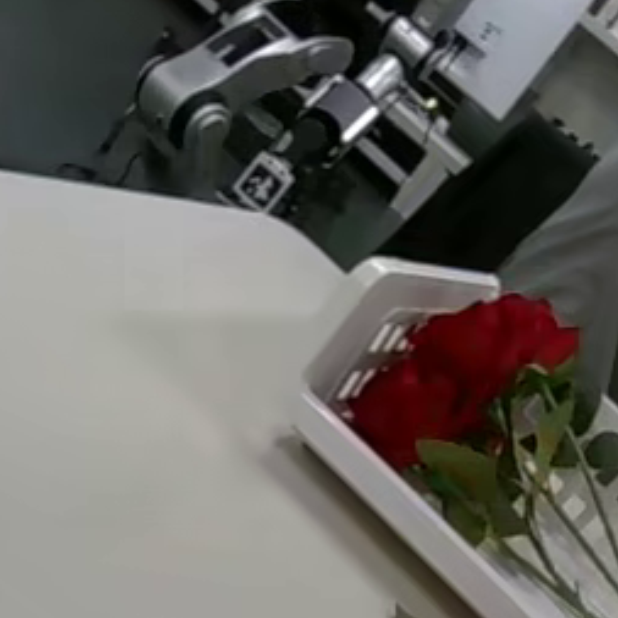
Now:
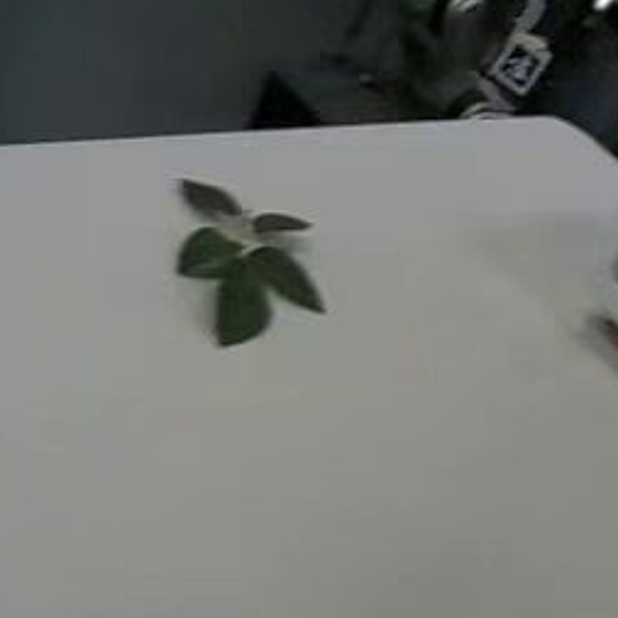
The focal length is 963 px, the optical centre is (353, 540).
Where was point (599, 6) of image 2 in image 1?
[345, 139]
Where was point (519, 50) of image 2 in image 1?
[261, 169]
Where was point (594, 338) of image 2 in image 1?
[283, 466]
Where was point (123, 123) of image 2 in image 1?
out of view
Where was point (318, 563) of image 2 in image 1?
out of view
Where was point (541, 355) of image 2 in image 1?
[196, 483]
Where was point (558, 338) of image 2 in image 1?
[227, 461]
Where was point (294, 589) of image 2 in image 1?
out of view
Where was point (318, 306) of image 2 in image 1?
out of view
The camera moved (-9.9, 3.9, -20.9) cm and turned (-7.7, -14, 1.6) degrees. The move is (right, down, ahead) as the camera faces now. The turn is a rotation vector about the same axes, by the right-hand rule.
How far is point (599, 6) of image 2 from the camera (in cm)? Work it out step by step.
Same point in image 1: (345, 139)
Lens distortion: too large to triangulate
Depth ≈ 192.4 cm
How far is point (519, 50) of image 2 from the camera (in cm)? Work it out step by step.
Same point in image 1: (261, 169)
Lens distortion: too large to triangulate
Depth ≈ 194.1 cm
